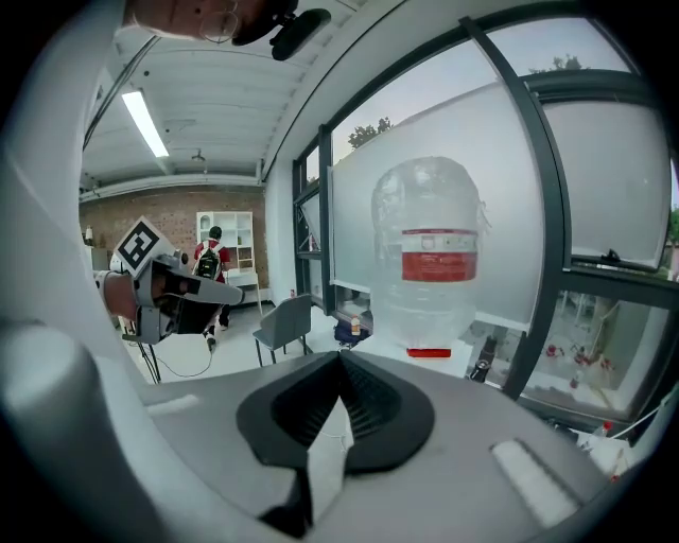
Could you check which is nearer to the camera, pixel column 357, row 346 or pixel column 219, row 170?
pixel column 357, row 346
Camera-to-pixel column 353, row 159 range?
49.0 in
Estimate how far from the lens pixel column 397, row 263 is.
12.3 in
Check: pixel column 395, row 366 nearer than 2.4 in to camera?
no
